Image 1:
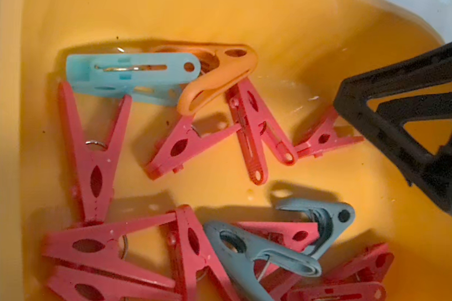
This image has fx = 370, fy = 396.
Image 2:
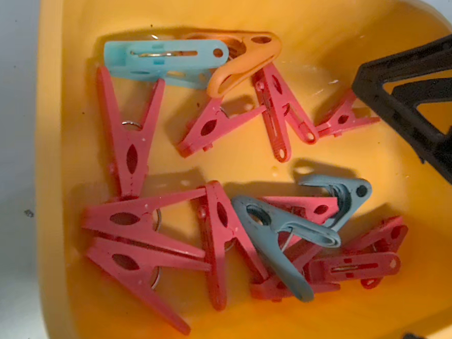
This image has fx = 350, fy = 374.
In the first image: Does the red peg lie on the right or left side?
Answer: left
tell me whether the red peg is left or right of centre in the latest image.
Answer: left
